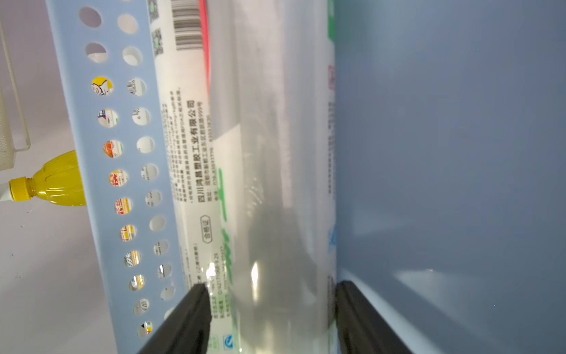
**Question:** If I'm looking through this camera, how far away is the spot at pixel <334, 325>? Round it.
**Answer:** Around 9 centimeters.

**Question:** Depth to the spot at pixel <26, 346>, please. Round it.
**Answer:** The spot at pixel <26, 346> sits about 45 centimeters away.

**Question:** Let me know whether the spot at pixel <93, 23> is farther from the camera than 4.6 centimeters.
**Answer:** Yes.

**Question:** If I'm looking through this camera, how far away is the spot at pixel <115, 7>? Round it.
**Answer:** Looks like 10 centimeters.

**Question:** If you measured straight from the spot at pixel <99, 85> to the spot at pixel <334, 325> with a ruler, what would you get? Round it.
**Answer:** Straight line: 15 centimeters.

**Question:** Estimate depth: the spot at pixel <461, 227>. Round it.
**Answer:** I'd say 8 centimeters.

